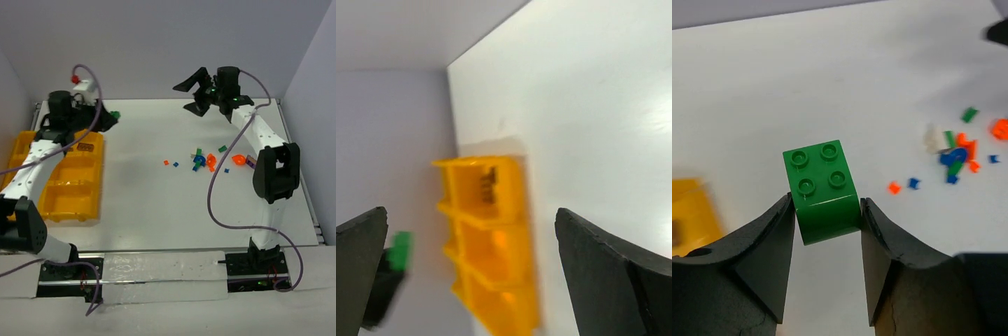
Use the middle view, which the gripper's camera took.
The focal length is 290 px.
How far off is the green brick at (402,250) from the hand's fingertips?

0.246m

